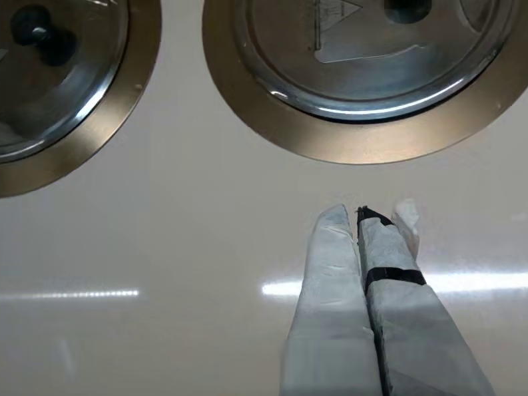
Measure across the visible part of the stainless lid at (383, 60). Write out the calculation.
Actual size ≈ 19.5 cm
Edge pixels: (243, 60), (491, 60)
Apparent size = 491 - 243 = 248 px
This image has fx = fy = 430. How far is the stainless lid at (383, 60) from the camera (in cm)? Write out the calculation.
Distance from the camera = focal length × actual size / apparent size = 430 × 19.5 / 248 = 33.8 cm
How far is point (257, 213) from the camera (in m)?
0.33
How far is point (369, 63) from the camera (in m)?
0.33
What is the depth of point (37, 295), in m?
0.34
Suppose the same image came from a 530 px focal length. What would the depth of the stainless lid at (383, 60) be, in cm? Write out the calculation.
Distance from the camera = focal length × actual size / apparent size = 530 × 19.5 / 248 = 41.7 cm
